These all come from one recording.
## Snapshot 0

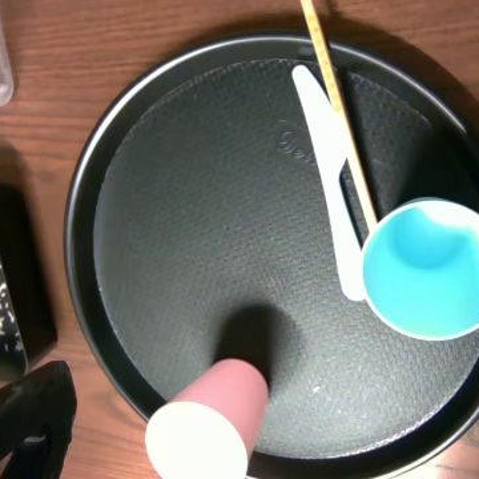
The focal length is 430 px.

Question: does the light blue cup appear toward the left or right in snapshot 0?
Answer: right

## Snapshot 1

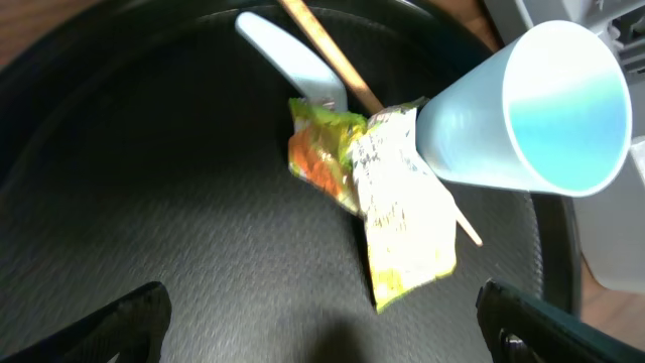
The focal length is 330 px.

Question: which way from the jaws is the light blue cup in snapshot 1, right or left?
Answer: right

